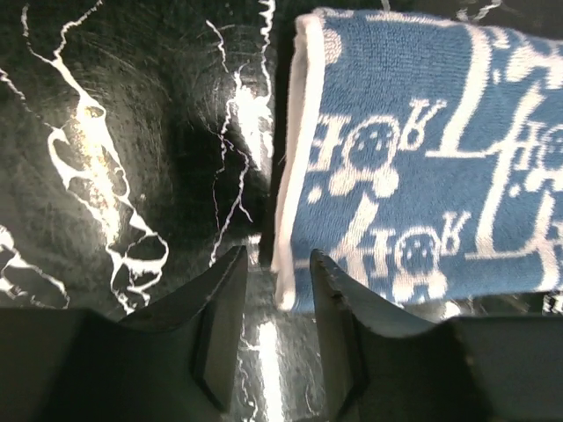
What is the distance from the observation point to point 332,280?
0.104 m

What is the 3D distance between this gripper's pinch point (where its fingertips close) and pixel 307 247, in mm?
14

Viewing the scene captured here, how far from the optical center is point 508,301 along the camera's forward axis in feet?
0.786

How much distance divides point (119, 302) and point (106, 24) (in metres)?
0.117

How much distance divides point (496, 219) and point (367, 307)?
131mm

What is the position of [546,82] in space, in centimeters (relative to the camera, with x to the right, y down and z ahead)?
(12.1, -6.1, 15.6)

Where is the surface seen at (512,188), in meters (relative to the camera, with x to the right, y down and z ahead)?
(0.119, -0.013, 0.176)

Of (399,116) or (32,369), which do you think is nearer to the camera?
(32,369)

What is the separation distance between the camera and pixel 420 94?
143 mm

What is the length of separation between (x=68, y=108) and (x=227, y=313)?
3.86 inches

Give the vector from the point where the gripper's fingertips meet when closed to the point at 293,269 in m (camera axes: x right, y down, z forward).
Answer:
(0.007, 0.006, 0.005)

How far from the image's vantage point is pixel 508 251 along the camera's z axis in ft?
0.587

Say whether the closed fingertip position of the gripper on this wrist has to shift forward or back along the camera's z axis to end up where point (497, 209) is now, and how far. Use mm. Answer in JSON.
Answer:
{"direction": "forward", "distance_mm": 27}

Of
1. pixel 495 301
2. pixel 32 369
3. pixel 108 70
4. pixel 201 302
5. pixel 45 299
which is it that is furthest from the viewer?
pixel 495 301

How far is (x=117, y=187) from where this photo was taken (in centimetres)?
14.3

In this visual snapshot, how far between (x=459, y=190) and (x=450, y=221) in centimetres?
1.6

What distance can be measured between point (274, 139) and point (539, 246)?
0.154 metres

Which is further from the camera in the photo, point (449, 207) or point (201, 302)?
point (449, 207)

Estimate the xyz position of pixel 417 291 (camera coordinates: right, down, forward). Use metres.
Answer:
(0.065, 0.037, 0.165)

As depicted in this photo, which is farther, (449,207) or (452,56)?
(449,207)

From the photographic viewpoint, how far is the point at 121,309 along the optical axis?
0.162 m

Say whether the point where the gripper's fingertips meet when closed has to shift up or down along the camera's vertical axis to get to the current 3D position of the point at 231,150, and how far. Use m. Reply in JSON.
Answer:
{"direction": "up", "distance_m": 0.047}

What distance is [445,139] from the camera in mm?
157

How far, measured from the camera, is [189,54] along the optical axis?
133 millimetres

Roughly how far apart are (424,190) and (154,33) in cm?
13.2

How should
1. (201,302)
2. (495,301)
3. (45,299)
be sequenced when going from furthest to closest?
(495,301) > (45,299) > (201,302)

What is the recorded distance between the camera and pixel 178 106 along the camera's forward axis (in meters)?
0.139
